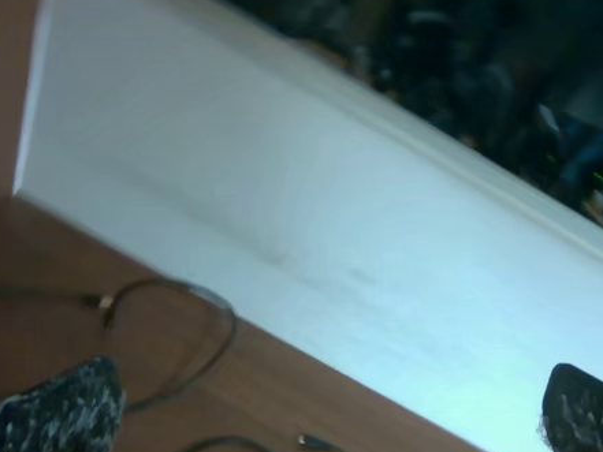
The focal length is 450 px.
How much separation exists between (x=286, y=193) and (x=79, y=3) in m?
0.347

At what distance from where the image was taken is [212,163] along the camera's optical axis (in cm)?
61.5

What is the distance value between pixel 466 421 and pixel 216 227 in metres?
0.490

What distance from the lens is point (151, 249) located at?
2.285ft

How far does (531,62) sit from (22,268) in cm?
70.1

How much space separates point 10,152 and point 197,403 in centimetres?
43.3

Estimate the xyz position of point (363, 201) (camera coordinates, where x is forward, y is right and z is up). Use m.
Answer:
(0.580, 0.082, 0.032)

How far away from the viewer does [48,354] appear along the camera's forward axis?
20.56 inches

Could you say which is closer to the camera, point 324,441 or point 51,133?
point 324,441

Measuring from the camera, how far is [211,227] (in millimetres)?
654

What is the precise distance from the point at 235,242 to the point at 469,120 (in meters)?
0.368

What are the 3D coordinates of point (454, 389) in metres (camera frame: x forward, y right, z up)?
(0.657, 0.234, -0.251)

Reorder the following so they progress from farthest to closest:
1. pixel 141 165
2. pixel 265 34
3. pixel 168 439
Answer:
1. pixel 141 165
2. pixel 265 34
3. pixel 168 439

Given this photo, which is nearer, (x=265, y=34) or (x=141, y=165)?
(x=265, y=34)

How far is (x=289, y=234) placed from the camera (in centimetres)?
62.6

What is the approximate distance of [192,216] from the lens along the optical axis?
0.655m

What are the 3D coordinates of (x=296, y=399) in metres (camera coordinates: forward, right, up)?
(0.619, -0.007, -0.242)

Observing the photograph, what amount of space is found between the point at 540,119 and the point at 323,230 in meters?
0.325

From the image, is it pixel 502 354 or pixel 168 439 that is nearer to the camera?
pixel 168 439

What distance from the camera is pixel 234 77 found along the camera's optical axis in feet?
1.843

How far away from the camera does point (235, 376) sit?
0.607 metres

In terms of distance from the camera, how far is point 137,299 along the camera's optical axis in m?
0.640

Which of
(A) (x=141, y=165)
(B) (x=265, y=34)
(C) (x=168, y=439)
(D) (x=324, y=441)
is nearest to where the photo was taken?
(C) (x=168, y=439)
